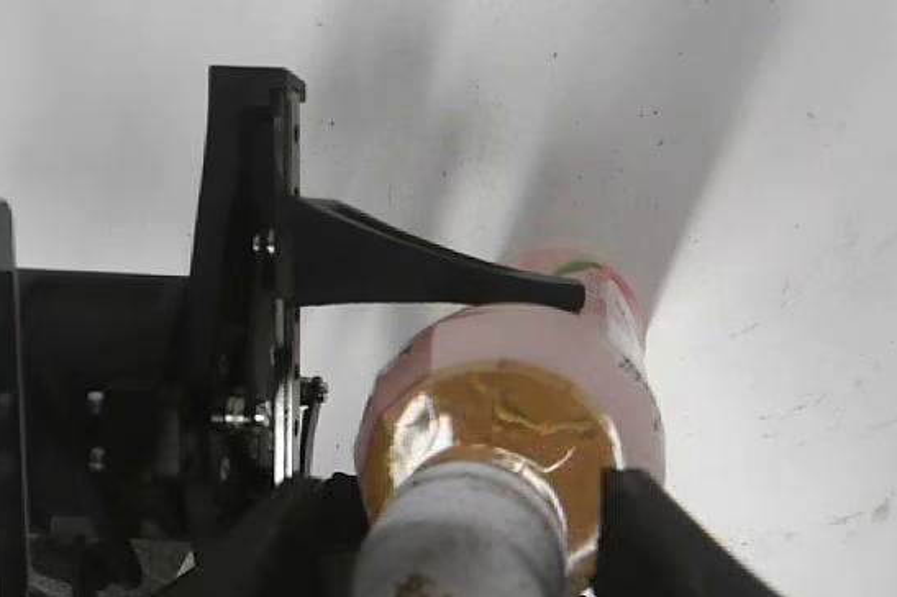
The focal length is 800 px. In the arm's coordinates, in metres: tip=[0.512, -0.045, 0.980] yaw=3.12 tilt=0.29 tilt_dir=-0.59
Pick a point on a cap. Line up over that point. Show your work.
Cap: pixel (463, 592)
Where the gripper would land: (461, 532)
Gap right in the picture ≈ 0.005 m
Gap up in the picture ≈ 0.001 m
Picture right, in the arm's axes = (cos(yaw), sin(yaw)) = (cos(3.12), sin(3.12)) = (-1.000, 0.022)
Picture up, in the arm's axes = (-sin(yaw), cos(yaw)) = (-0.022, -1.000)
Move = gap right · picture right + gap up · picture up = 0.005 · (-1.000, 0.022) + 0.001 · (-0.022, -1.000) = (-0.005, -0.001) m
New position = tip + move = (0.512, -0.045) + (-0.005, -0.001) = (0.507, -0.046) m
Distance to move = √((-0.005)² + (-0.001)²) = 0.005 m
Lined up before the move (within 0.02 m)? 0.005 < 0.02, so yes
